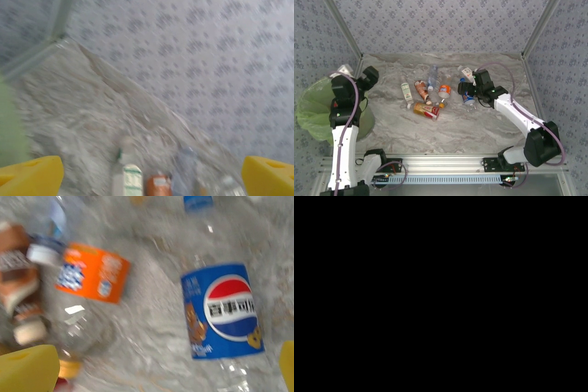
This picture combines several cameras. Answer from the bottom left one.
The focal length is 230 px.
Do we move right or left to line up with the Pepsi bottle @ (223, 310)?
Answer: right
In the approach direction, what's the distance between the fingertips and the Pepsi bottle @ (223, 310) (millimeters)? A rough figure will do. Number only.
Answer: 84
